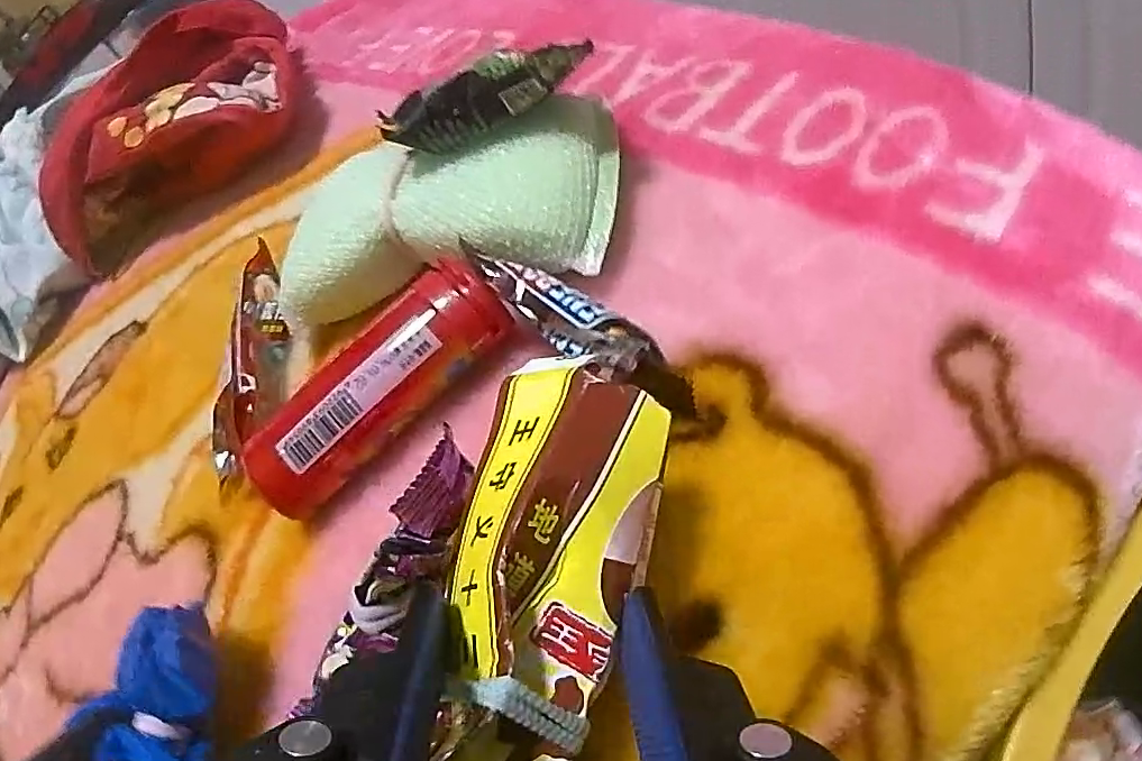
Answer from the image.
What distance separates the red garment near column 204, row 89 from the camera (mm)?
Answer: 329 mm
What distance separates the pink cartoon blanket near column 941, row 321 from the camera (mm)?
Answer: 151 mm
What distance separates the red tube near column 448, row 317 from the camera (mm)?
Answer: 193 mm
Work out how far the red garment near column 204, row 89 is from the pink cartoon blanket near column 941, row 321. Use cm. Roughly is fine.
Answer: 38 cm
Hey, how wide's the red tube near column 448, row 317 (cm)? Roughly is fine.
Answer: 3 cm
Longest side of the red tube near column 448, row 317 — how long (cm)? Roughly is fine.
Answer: 9 cm
